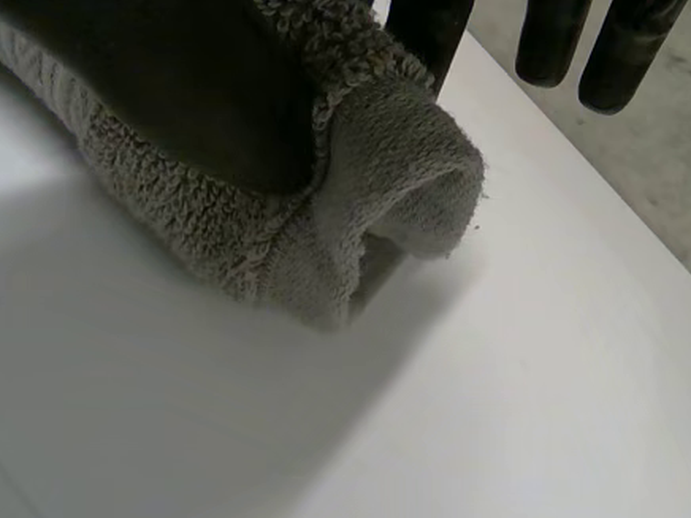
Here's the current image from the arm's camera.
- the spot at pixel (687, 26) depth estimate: 493mm
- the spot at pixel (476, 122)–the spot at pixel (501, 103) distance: 80mm
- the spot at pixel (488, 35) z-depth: 566mm
